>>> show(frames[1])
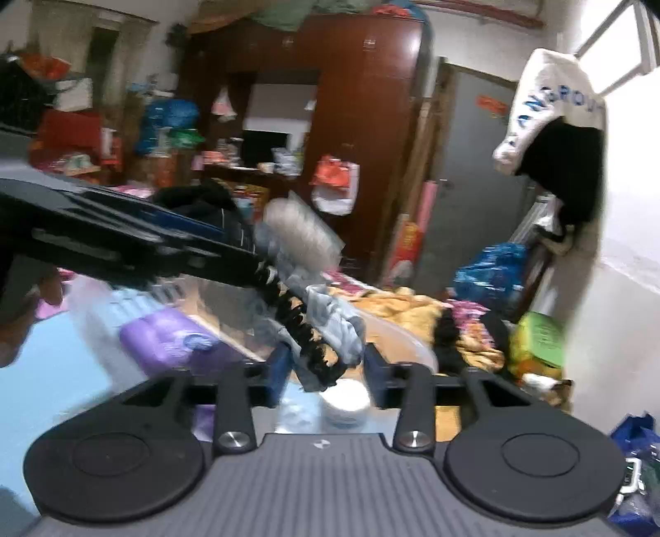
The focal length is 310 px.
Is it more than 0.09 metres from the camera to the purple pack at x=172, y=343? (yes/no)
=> Yes.
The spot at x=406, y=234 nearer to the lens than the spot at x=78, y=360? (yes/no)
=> No.
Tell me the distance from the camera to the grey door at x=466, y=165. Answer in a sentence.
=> From the lens, the grey door at x=466, y=165 is about 2.2 metres away.
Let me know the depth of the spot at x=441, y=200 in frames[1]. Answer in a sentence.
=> In camera coordinates, the spot at x=441, y=200 in frames[1] has a depth of 2.4 metres.
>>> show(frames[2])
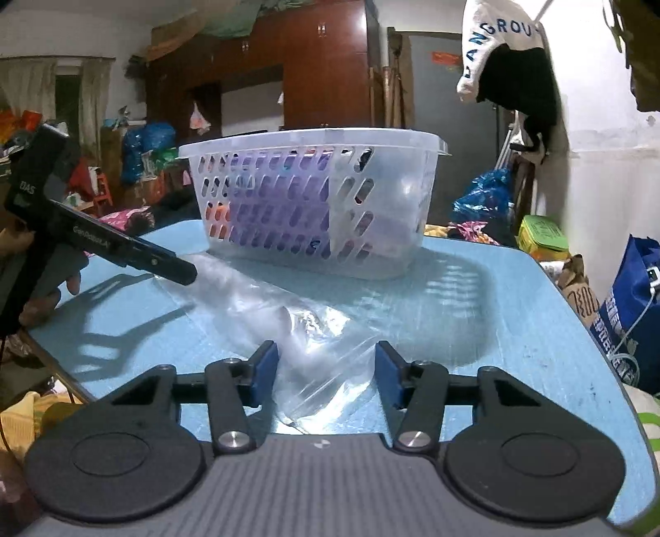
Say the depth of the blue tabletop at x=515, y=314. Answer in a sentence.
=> The camera sees the blue tabletop at x=515, y=314 at a depth of 0.2 metres.
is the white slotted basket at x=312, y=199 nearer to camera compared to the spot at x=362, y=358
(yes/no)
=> No.
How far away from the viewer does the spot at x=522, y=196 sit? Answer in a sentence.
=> The distance between the lens and the spot at x=522, y=196 is 1.3 metres.
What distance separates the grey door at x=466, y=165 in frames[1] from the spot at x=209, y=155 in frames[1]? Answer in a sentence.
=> The 3D distance between the grey door at x=466, y=165 in frames[1] and the spot at x=209, y=155 in frames[1] comes to 2.4 metres.
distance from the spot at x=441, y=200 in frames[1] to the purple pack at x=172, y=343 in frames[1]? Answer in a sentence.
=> The distance separating the spot at x=441, y=200 in frames[1] and the purple pack at x=172, y=343 in frames[1] is roughly 2.5 metres.
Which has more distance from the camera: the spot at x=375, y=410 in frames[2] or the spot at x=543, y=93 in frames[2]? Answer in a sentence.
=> Of the spot at x=543, y=93 in frames[2] and the spot at x=375, y=410 in frames[2], the more distant from the viewpoint is the spot at x=543, y=93 in frames[2].
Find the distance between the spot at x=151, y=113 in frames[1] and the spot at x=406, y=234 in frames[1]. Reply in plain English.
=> Straight-line distance, the spot at x=151, y=113 in frames[1] to the spot at x=406, y=234 in frames[1]: 2.8 metres.
